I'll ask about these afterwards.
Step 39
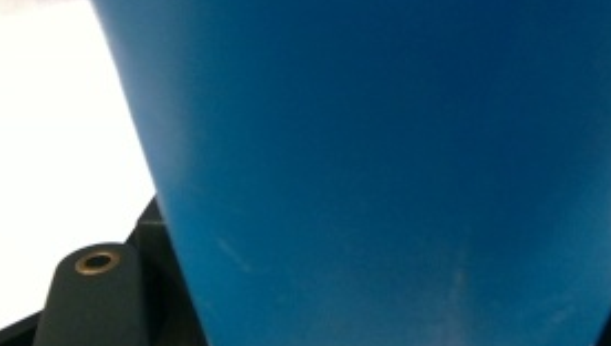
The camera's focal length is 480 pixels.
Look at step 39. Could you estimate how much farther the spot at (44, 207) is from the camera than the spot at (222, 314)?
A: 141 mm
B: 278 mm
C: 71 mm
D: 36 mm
A

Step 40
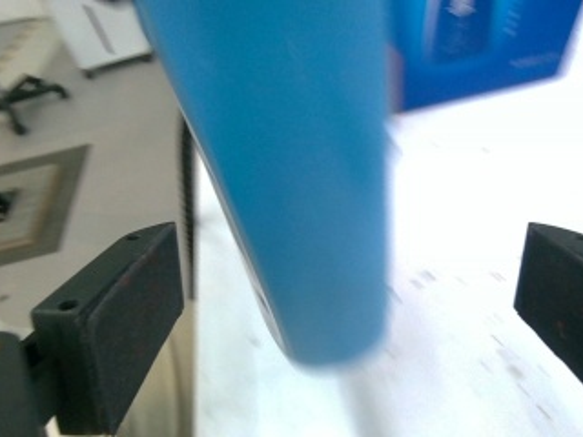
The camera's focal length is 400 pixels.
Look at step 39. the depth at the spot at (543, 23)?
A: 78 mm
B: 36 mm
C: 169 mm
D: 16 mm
B

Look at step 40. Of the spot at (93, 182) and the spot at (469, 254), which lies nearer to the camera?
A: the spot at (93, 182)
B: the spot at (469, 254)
B

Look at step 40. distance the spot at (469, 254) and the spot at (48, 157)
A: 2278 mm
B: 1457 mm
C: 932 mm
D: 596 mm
A

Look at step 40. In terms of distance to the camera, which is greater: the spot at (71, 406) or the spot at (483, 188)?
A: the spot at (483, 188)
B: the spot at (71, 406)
A

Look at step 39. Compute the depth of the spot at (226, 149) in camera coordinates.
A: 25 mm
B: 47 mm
B

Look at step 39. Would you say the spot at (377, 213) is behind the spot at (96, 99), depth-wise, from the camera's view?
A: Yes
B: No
B

